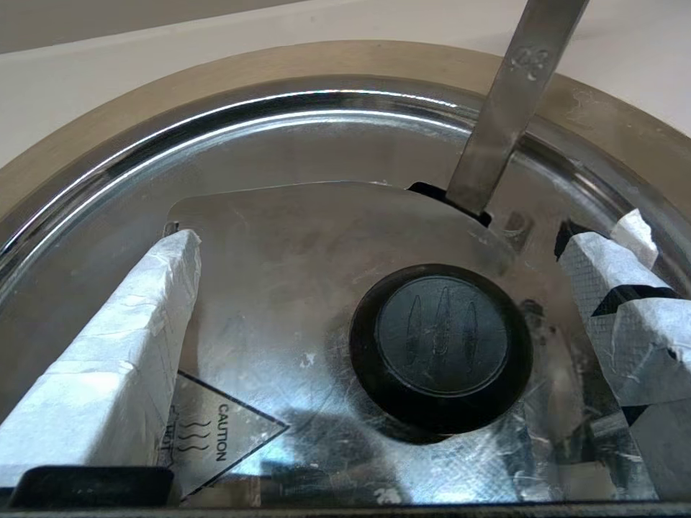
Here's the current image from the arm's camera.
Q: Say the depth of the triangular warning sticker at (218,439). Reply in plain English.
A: The triangular warning sticker at (218,439) sits 112 mm from the camera.
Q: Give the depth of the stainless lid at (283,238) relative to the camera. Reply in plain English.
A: The stainless lid at (283,238) lies at roughly 139 mm from the camera.
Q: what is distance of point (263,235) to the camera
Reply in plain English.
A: From the lens, point (263,235) is about 141 mm away.
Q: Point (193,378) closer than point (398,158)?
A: yes
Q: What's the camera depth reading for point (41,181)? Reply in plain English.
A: Looking through the camera, point (41,181) is about 161 mm away.
